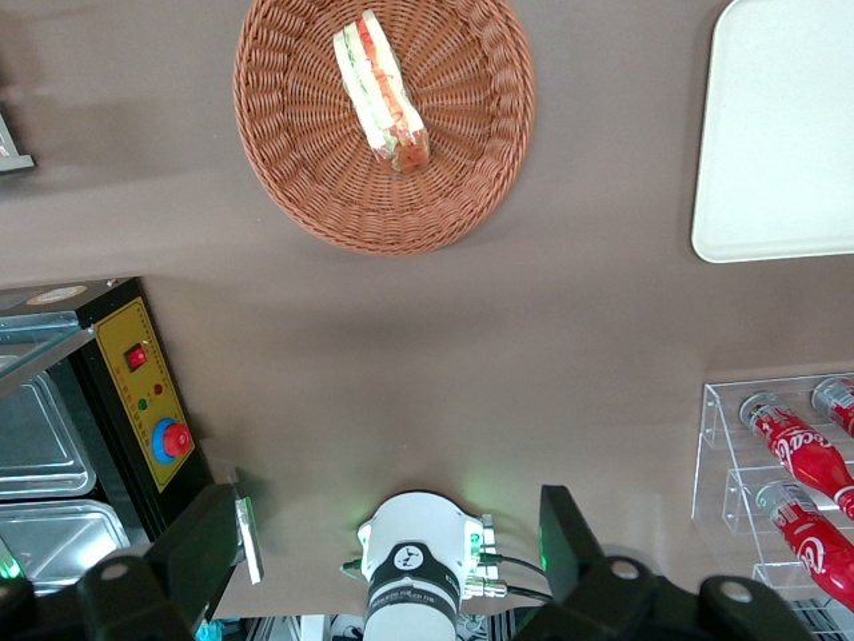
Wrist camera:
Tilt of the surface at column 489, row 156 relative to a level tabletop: 54 deg
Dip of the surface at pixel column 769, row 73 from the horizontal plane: 0 deg
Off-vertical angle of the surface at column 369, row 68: 63 deg
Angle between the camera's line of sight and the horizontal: 67 deg
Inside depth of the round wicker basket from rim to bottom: 4.6 centimetres
